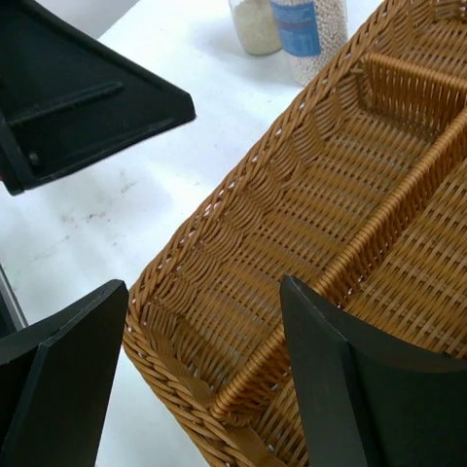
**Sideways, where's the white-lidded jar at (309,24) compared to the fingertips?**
Right by 3.3 inches.

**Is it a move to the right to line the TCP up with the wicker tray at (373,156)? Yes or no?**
Yes.

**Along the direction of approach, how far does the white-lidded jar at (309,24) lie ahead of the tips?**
Around 9.7 inches.

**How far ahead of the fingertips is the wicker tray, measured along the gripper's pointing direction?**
Around 6.4 inches.

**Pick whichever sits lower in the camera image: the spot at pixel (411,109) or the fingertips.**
The fingertips.

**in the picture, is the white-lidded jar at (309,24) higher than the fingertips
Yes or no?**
Yes.

